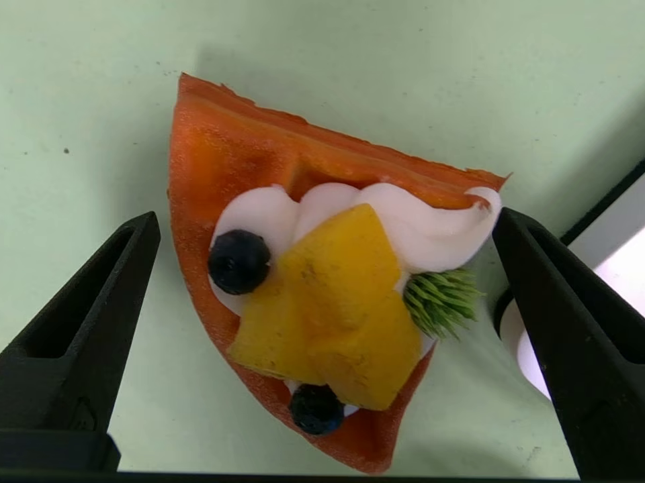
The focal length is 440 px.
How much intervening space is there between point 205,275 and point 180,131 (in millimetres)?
33

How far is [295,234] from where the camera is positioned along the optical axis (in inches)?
3.18

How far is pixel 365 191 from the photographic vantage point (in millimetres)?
81

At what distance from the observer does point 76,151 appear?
12.7cm

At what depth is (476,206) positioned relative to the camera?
0.085 metres

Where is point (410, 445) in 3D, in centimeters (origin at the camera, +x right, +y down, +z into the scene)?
(2.9, 6.9, 14.8)

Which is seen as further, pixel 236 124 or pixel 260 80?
pixel 260 80

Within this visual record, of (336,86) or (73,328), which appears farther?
(336,86)

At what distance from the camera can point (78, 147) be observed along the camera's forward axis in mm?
126

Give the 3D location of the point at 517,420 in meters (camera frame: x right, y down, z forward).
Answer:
(0.064, 0.059, 0.148)

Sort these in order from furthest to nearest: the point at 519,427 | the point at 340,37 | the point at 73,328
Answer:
1. the point at 519,427
2. the point at 340,37
3. the point at 73,328

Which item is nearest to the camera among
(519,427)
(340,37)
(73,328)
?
(73,328)

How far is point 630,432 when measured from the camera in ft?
0.230

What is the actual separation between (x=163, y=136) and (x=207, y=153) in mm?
42

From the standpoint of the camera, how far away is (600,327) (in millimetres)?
81

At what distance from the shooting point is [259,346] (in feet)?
0.277

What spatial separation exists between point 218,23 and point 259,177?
58 millimetres

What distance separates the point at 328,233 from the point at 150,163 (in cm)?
7.7

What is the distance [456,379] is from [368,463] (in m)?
0.050

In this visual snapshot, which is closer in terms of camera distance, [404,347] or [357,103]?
[404,347]

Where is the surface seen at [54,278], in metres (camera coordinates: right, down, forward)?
(-0.087, 0.012, 0.133)

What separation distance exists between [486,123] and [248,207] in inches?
3.28

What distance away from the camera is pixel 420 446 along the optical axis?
14.9 centimetres
